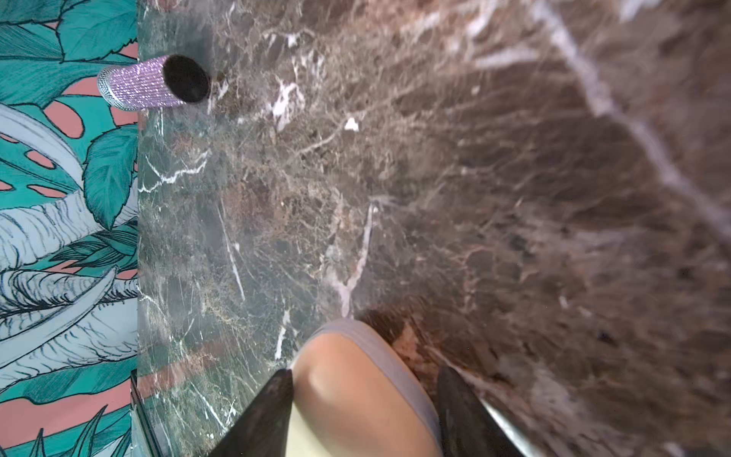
How far is the surface at (61, 405) from where the picture was taken? No need to be exact.
45 cm.

Please determine whether the surface at (207, 103) is closer to the camera than the surface at (629, 325).
No.

What distance is the surface at (262, 419) from the camera at? No need to be exact.
7 cm.

Compute the depth of the surface at (425, 307) in camera coordinates. No need to be exact.
11 cm.

